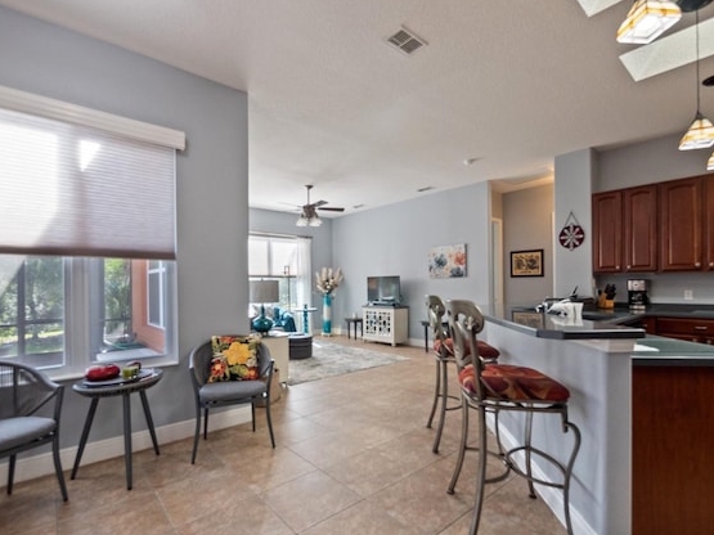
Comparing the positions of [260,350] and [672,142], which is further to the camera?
[672,142]

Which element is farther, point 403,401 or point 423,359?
point 423,359

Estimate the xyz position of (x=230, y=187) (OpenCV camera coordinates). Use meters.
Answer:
(-1.11, -0.70, 3.07)

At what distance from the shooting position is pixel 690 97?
3189mm

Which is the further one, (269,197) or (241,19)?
(269,197)

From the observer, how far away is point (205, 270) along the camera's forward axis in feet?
9.51

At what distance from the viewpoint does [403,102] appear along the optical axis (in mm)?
3339

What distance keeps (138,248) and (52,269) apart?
53 centimetres

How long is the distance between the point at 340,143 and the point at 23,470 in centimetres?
403

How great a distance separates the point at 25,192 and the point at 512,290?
6.77 meters

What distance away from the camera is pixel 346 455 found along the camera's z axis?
2410 mm

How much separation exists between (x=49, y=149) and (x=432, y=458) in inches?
130

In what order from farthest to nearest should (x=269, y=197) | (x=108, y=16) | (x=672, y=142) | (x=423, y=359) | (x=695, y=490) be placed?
(x=269, y=197), (x=423, y=359), (x=672, y=142), (x=108, y=16), (x=695, y=490)

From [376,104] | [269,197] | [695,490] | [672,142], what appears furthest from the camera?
[269,197]

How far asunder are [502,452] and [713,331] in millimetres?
2612

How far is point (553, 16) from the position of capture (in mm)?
2255

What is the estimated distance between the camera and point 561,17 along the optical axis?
89.2 inches

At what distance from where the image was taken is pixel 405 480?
2090 millimetres

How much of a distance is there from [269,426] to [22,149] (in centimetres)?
243

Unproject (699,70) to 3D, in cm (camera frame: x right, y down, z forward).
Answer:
(275, -158, 282)

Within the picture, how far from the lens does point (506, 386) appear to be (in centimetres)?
156

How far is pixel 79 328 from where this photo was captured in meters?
2.40

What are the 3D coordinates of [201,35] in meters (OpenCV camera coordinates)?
(-1.06, -1.58, 2.43)
